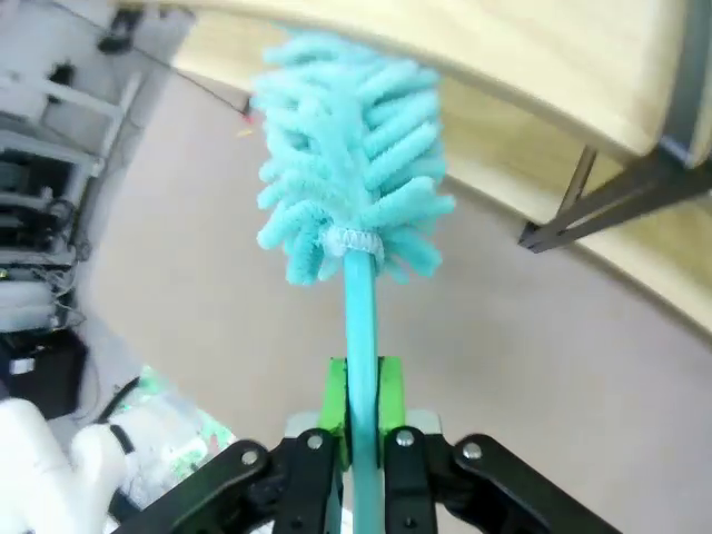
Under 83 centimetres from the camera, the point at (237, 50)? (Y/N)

Y

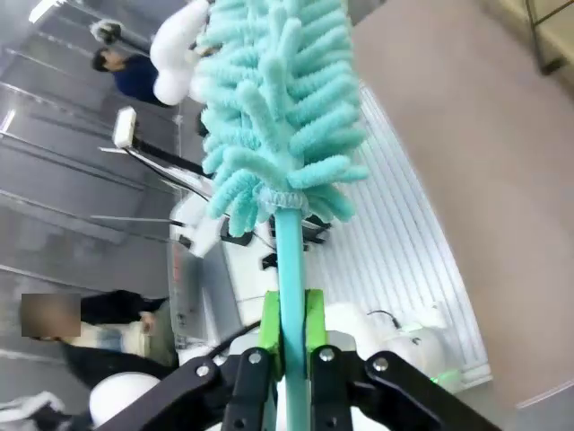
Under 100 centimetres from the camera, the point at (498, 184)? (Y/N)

Y

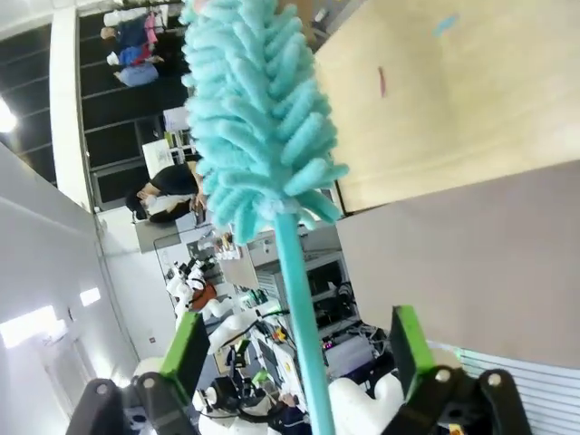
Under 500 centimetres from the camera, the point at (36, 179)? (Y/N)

Y

